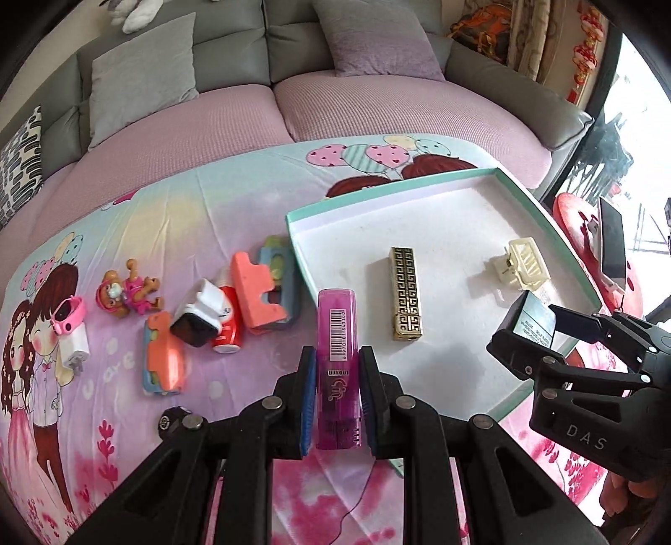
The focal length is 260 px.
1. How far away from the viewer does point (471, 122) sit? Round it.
That's 0.45 meters.
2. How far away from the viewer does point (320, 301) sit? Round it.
That's 0.13 meters.
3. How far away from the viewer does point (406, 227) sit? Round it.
That's 0.25 meters.
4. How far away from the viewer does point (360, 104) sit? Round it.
That's 0.43 meters.
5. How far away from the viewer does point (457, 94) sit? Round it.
That's 0.54 meters.
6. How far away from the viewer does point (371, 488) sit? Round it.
That's 0.14 meters.
